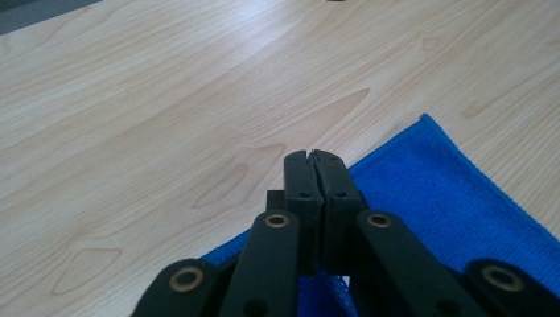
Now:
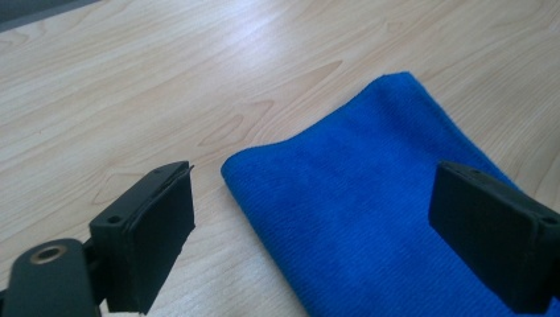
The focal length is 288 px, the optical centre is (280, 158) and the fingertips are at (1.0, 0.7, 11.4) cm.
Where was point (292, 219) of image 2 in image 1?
out of view
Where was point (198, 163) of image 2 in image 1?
[191, 233]
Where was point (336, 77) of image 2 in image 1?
[362, 111]
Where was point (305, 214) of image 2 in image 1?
out of view
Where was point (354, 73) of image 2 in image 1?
[385, 106]
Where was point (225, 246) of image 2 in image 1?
out of view
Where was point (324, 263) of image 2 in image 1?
out of view
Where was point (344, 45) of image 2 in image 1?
[370, 68]
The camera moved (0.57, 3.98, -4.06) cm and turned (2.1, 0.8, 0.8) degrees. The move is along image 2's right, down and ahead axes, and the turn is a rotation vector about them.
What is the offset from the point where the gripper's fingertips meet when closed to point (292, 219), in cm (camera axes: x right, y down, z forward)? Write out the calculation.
In image 1: out of view, so can't triangulate
Estimated depth ≈ 15.0 cm
Right of the camera = (x − centre x) × depth / focal length = (292 − 280) × 15.0 / 288 = 0.6 cm
Down from the camera = (y − centre y) × depth / focal length = (219 − 158) × 15.0 / 288 = 3.2 cm
From the fingertips = (right, down, depth) − fingertips = (0.6, 3.2, 15.0) − (1.0, 0.7, 11.4) = (-0.4, 2.5, 3.6) cm
Is that point where the fingertips would close? no
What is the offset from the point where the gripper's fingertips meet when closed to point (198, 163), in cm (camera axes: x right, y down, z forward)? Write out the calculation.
In image 1: (191, 233)
Lens distortion: small
Corrected for the turn = (191, 233) rotated by (-2.1, -0.8, -0.8) degrees = (187, 246)
Disparity in y = 246 − 163 = 83 px
Pixels from centre = 246 − 158 = 88 px
Depth = (focal length × move down − pixels from centre × move ahead) / disparity = (288 × 3.98 − 88 × (-4.06)) / 83 = (1146.24 − (-357.28)) / 83 = 1503.52 / 83 = 18.1 cm
Right of the camera = (x − centre x) × depth / focal length = (198 − 280) × 18.1 / 288 = -5.2 cm
Down from the camera = (y − centre y) × depth / focal length = (163 − 158) × 18.1 / 288 = 0.3 cm
From the fingertips = (right, down, depth) − fingertips = (-5.2, 0.3, 18.1) − (1.0, 0.7, 11.4) = (-6.2, -0.4, 6.7) cm
Is that point where the fingertips would close? no
